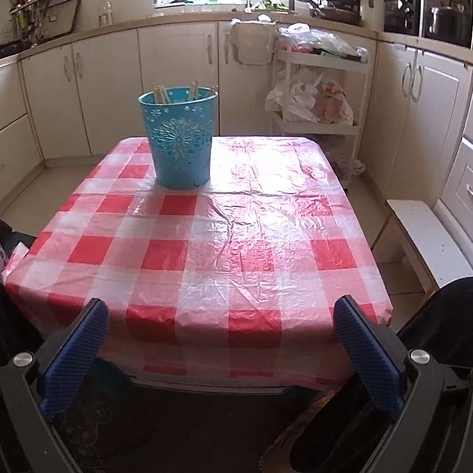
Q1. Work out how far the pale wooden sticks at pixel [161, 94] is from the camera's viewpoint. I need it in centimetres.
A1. 45.6

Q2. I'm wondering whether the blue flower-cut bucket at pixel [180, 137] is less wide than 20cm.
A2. Yes.

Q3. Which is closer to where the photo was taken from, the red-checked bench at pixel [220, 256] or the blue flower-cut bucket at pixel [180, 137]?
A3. red-checked bench

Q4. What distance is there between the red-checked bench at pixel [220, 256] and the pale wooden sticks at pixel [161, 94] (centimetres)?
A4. 31.3

